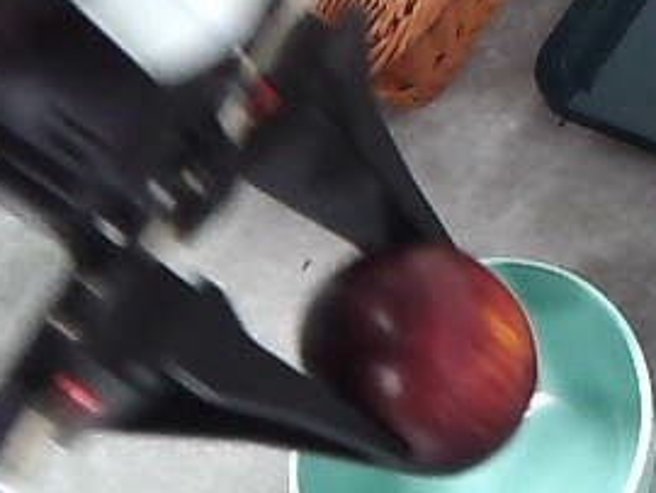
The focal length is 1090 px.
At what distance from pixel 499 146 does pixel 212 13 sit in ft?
0.851

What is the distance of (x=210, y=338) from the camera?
233 millimetres

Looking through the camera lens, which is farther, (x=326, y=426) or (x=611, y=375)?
(x=611, y=375)

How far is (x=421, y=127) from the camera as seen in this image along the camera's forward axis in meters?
0.473

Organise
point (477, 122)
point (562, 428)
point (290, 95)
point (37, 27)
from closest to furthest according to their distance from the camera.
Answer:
point (37, 27)
point (290, 95)
point (562, 428)
point (477, 122)

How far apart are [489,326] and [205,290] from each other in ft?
0.212

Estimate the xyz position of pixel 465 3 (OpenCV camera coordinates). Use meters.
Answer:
(0.056, -0.098, 0.451)

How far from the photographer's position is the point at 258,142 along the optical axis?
0.265 metres

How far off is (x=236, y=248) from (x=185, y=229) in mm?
244

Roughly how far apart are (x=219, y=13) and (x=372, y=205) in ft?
0.273

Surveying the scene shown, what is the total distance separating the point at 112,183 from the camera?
222 mm

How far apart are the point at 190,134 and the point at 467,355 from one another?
3.03 inches

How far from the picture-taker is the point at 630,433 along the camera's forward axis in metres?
0.336

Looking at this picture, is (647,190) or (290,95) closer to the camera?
(290,95)

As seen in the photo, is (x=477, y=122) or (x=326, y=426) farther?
(x=477, y=122)

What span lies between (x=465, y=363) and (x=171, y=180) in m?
0.075

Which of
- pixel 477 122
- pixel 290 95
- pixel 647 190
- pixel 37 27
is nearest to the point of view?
pixel 37 27

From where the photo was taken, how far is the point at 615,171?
41.2 centimetres

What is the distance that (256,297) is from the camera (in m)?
0.471

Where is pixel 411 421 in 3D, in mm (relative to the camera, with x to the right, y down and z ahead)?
(19, 40, 246)

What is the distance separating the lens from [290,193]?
285 mm

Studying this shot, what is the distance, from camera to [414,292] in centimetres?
25.0

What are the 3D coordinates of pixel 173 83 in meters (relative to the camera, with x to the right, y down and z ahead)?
(-0.029, -0.031, 0.219)
